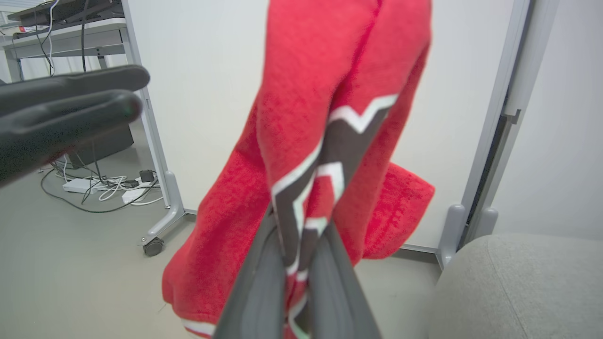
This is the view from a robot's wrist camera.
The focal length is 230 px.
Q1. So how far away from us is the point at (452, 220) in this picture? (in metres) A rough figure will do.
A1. approx. 0.64 m

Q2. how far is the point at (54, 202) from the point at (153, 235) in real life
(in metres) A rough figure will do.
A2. approx. 0.84 m

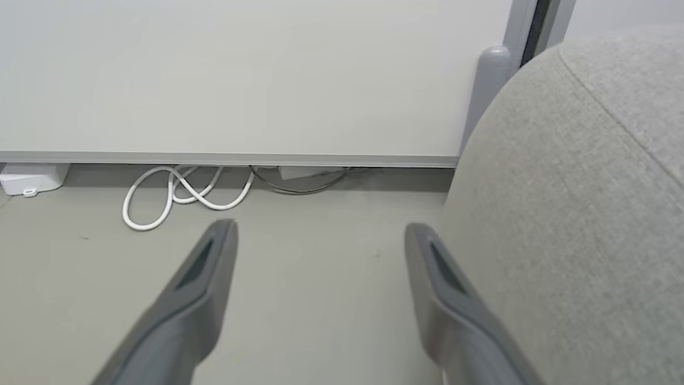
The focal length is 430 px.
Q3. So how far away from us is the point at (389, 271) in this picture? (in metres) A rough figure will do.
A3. approx. 0.57 m

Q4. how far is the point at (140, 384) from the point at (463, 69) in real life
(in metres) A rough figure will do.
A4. approx. 0.57 m

